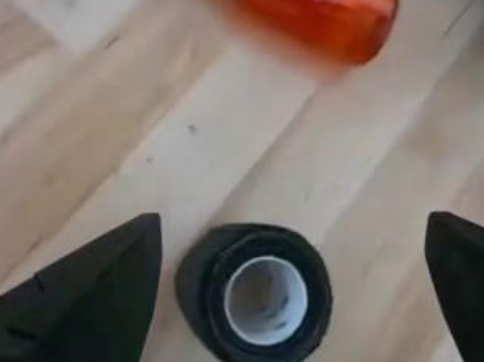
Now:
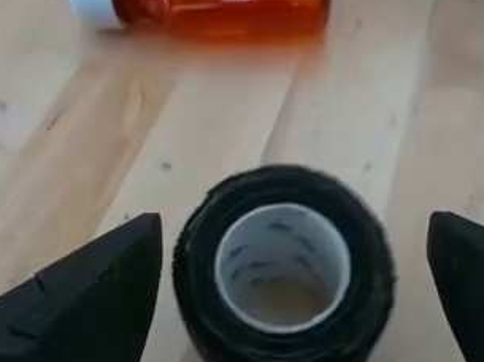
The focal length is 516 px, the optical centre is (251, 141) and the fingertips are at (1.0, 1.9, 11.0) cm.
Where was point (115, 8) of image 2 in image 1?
out of view
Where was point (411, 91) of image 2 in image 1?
[391, 143]
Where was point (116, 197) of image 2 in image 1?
[143, 141]
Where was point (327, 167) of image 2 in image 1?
[310, 177]
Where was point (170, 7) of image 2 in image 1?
out of view
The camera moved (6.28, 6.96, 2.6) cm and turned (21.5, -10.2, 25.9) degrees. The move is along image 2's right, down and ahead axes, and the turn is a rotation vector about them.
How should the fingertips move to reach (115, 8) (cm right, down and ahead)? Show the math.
Match in image 1: out of view, so can't triangulate
Depth: about 21.0 cm
Right of the camera = (x - centre x) * depth / focal length = (115 - 251) * 21.0 / 516 = -5.5 cm
Down from the camera = (y - centre y) * depth / focal length = (8 - 141) * 21.0 / 516 = -5.4 cm
From the fingertips = (right, down, depth) - fingertips = (-5.5, -5.4, 21.0) - (1.0, 1.9, 11.0) = (-6.5, -7.3, 10.0) cm
Between the fingers? no
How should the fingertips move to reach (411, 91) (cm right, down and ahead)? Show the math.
Match in image 1: (391, 143)
Lens distortion: small
Corrected for the turn = (391, 143) rotated by (-21.5, 10.2, -25.9) degrees = (535, 252)
Shift in y = 252 - 91 = 161 px
Pixels from centre = 252 - 141 = 111 px
Depth = (focal length * move down - pixels from centre * move ahead) / shift = (516 * 6.96 - 111 * 2.6) / 161 = (3591.36 - 288.6) / 161 = 3302.76 / 161 = 20.5 cm
Right of the camera = (x - centre x) * depth / focal length = (411 - 251) * 20.5 / 516 = 6.4 cm
Down from the camera = (y - centre y) * depth / focal length = (91 - 141) * 20.5 / 516 = -2.0 cm
From the fingertips = (right, down, depth) - fingertips = (6.4, -2.0, 20.5) - (1.0, 1.9, 11.0) = (5.4, -3.9, 9.5) cm
Between the fingers? no
